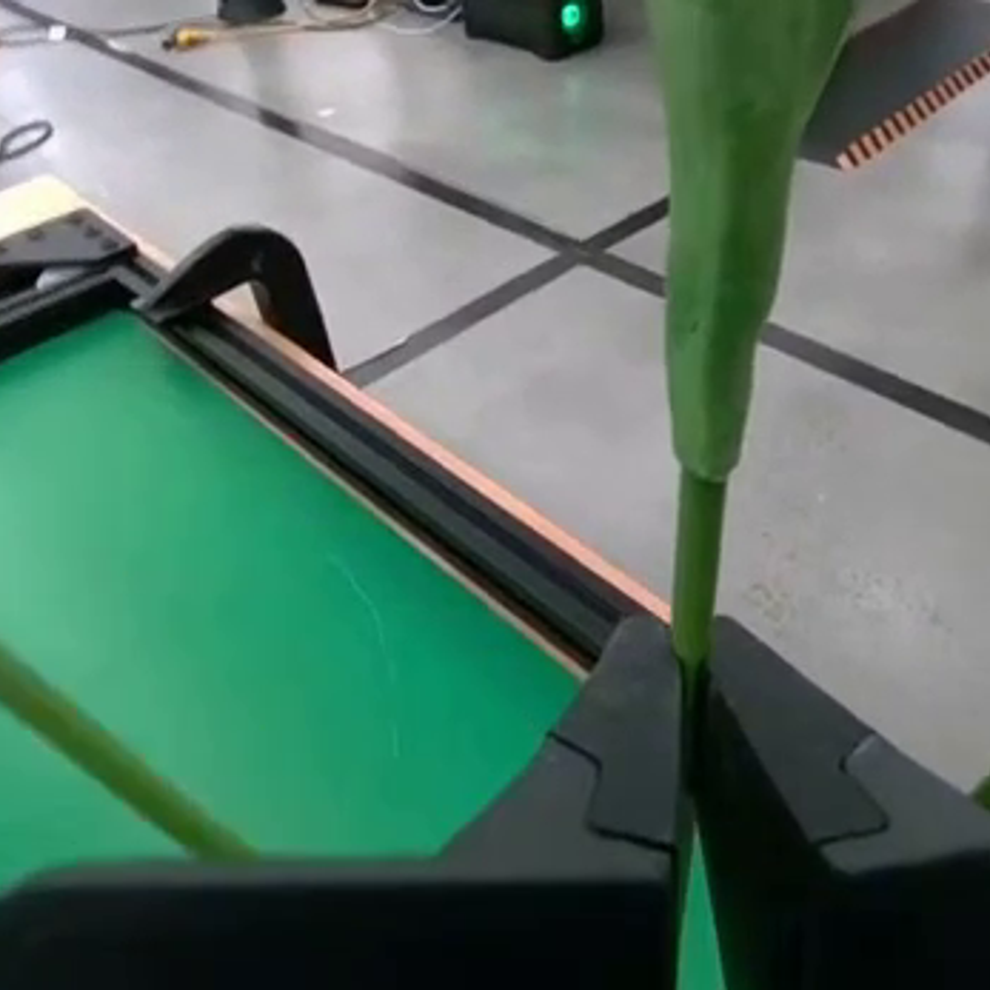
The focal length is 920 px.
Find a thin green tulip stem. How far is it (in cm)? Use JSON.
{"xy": [703, 495], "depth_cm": 9.4}
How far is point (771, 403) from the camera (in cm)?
167.3
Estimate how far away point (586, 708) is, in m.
0.079
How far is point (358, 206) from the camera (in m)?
2.316
